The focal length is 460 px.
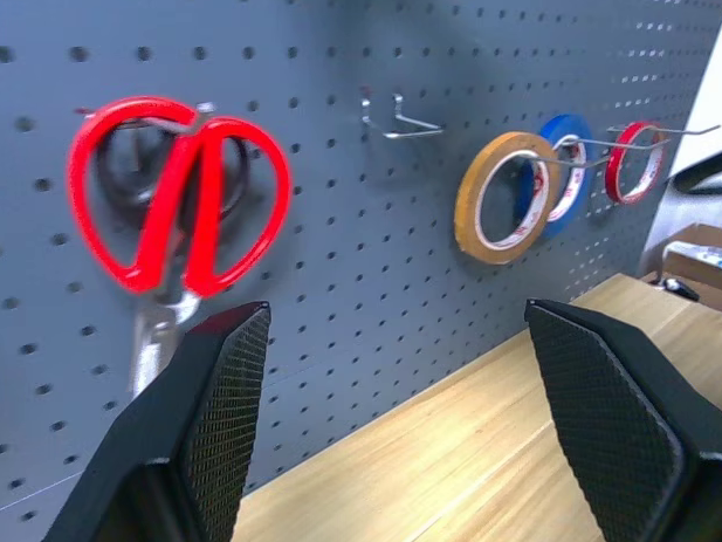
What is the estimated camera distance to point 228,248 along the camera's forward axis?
9.72 inches

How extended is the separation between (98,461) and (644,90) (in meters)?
0.57

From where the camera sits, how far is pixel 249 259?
8.77 inches

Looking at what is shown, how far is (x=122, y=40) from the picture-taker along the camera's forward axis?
18.6cm

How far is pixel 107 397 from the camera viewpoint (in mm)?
243

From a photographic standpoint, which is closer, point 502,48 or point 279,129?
point 279,129

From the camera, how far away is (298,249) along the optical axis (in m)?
0.28

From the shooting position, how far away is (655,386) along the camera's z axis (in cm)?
6.7

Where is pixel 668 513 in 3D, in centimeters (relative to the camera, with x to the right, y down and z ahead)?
(4.2, 3.3, 6.2)

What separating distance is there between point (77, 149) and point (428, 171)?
21.4 cm

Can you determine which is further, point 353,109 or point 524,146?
point 524,146

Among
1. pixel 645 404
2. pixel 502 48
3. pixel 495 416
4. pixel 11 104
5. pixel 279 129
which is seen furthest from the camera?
pixel 495 416

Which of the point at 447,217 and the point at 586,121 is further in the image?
the point at 586,121

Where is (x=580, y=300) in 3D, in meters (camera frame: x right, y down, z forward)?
(0.276, 0.037, 0.576)

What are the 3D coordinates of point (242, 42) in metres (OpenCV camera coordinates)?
(-0.055, -0.107, 0.215)

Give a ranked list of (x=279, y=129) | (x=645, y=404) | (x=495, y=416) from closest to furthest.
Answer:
1. (x=645, y=404)
2. (x=279, y=129)
3. (x=495, y=416)

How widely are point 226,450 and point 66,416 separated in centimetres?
21.1

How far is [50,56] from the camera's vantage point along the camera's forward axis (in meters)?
0.17

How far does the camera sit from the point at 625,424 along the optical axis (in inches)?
2.72

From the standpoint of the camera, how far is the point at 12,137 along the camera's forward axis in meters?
0.18

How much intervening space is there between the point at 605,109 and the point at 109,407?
47.8 centimetres

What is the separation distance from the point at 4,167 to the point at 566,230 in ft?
1.54

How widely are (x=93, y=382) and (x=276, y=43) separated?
0.19m
